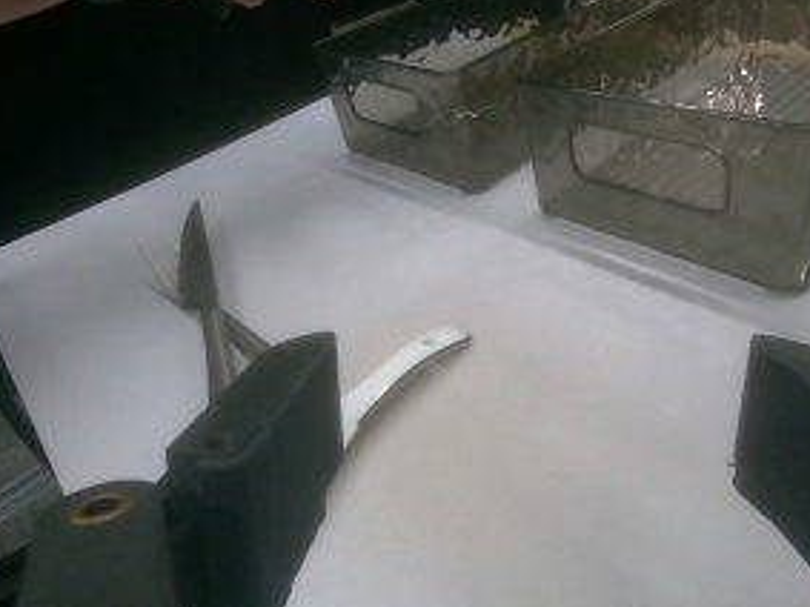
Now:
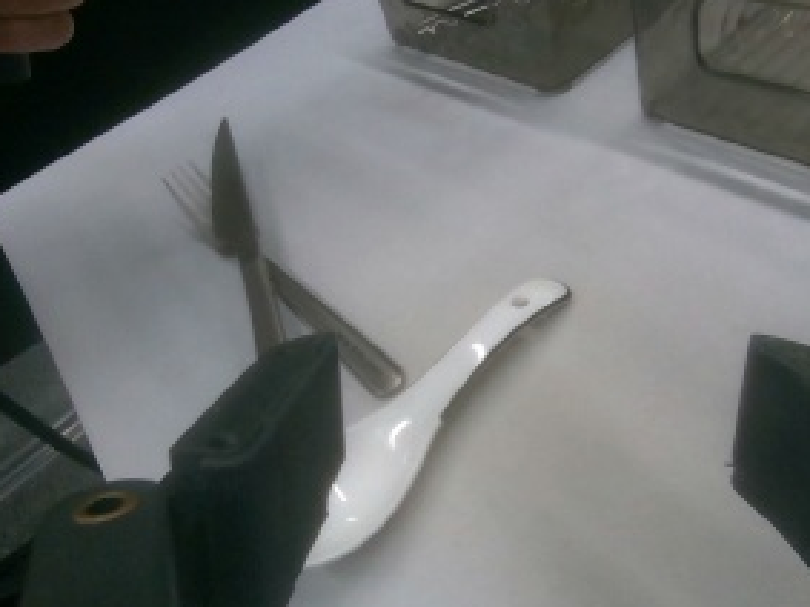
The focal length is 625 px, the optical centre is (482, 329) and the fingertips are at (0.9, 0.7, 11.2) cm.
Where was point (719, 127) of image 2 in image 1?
[596, 221]
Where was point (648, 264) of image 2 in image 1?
[533, 318]
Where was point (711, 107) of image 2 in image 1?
[589, 206]
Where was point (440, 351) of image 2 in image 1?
[361, 381]
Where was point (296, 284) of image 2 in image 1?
[248, 332]
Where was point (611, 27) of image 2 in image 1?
[517, 146]
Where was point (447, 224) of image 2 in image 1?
[378, 287]
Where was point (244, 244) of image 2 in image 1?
[205, 299]
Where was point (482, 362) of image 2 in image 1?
[392, 383]
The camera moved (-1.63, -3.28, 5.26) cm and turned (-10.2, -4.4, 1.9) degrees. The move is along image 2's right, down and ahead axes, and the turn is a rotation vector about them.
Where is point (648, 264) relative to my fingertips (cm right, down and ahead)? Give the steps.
In image 1: (533, 318)
Lens distortion: small
With the camera's turn undone = (533, 318) rotated by (10.2, 4.4, -1.9) degrees = (581, 202)
Shift in x = 581 - 648 = -67 px
Pixels from centre = 581 - 482 = 99 px
Depth = (focal length * move right - pixels from centre * move ahead) / shift = (625 * (-1.63) - 99 * 5.26) / (-67) = (-1018.75 - 520.74) / (-67) = -1539.49 / (-67) = 23.0 cm
Right of the camera = (x - centre x) * depth / focal length = (648 - 482) * 23.0 / 625 = 6.1 cm
Down from the camera = (y - centre y) * depth / focal length = (264 - 329) * 23.0 / 625 = -2.4 cm
From the fingertips = (right, down, depth) - fingertips = (6.1, -2.4, 23.0) - (0.9, 0.7, 11.2) = (5.2, -3.1, 11.8) cm
Between the fingers? no
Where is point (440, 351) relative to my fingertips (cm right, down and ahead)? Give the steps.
In image 1: (361, 381)
Lens distortion: small
With the camera's turn undone = (361, 381) rotated by (10.2, 4.4, -1.9) degrees = (410, 273)
Shift in y = 273 - 351 = -78 px
Pixels from centre = 273 - 329 = -56 px
Depth = (focal length * move down - pixels from centre * move ahead) / shift = (625 * (-3.28) - (-56) * 5.26) / (-78) = (-2050 - (-294.56)) / (-78) = -1755.44 / (-78) = 22.5 cm
Right of the camera = (x - centre x) * depth / focal length = (440 - 482) * 22.5 / 625 = -1.5 cm
Down from the camera = (y - centre y) * depth / focal length = (351 - 329) * 22.5 / 625 = 0.8 cm
From the fingertips = (right, down, depth) - fingertips = (-1.5, 0.8, 22.5) - (0.9, 0.7, 11.2) = (-2.4, 0.1, 11.3) cm
Between the fingers? no
